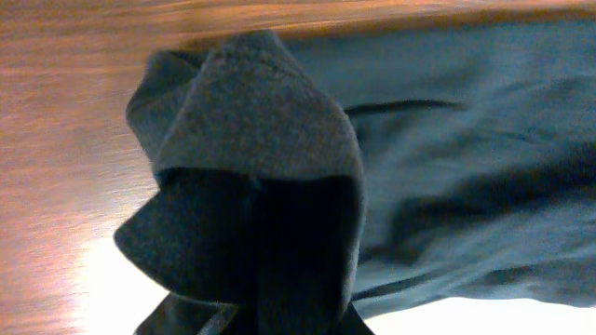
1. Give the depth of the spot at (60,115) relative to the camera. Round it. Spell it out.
fifteen centimetres
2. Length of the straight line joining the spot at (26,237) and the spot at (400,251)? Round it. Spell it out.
twenty-two centimetres
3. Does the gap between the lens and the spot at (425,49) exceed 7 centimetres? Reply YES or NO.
YES
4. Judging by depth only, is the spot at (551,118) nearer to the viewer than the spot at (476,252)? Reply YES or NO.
YES
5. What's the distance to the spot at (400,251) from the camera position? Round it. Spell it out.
nineteen centimetres
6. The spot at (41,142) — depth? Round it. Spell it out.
fifteen centimetres
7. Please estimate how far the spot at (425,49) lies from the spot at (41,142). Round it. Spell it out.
twenty centimetres
